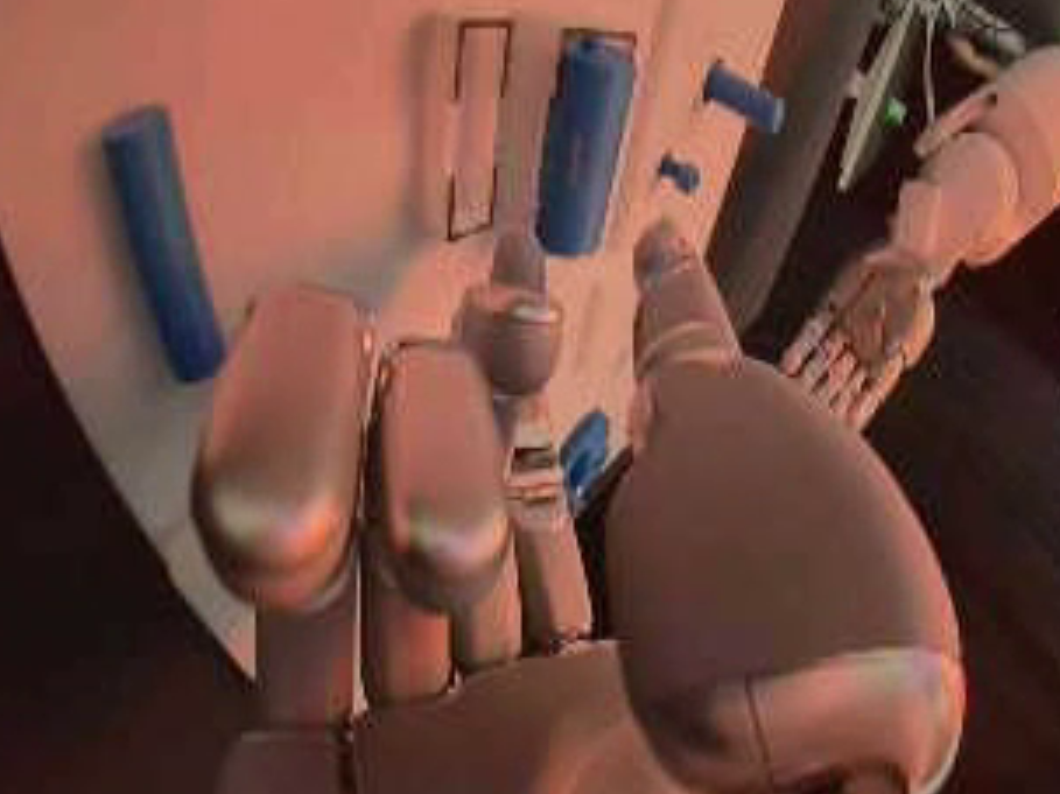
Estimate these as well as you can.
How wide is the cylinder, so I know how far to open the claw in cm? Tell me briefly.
About 2.5 cm, judging by the image.
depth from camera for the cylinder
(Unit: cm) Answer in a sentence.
It's 14.9 cm away.
